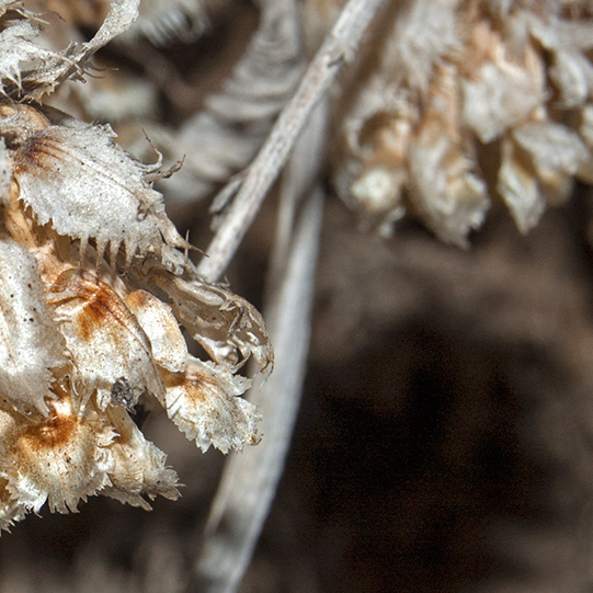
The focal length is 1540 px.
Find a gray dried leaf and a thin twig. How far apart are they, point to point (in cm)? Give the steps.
Gray dried leaf: pixel (234, 115), depth ≈ 8.1 cm
Thin twig: pixel (295, 223), depth ≈ 8.1 cm
Difference in the image plane ≈ 0.6 cm
Depth difference = 8.1 − 8.1 = 0.0 cm
Distance = √(difference in the image plane² + depth difference²) = √(0.6² + 0.0²) = 0.6 cm
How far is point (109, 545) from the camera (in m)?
0.108
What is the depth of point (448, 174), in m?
0.077
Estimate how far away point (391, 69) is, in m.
0.077
